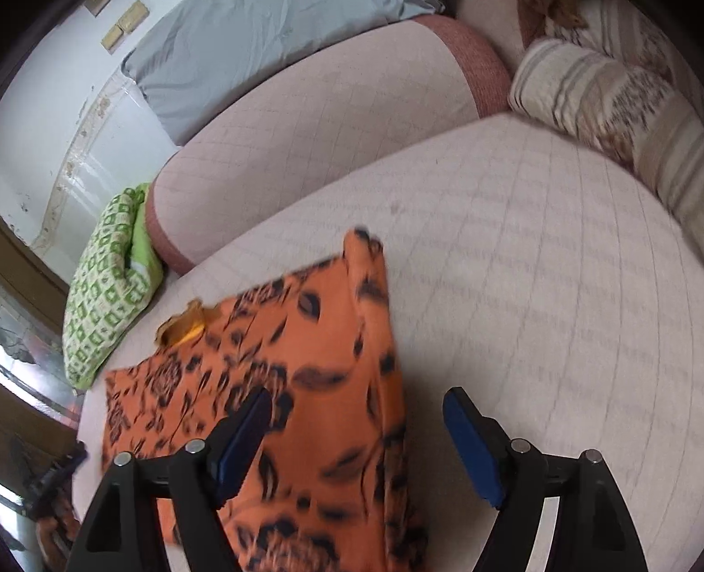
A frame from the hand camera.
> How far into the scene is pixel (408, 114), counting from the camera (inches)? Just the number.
13.3
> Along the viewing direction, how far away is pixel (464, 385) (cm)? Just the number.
14.5
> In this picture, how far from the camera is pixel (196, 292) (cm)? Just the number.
40.6
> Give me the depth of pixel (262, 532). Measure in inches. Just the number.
4.3
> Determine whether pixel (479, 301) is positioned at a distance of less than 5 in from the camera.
No
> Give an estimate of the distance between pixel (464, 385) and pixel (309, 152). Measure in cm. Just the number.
37.2
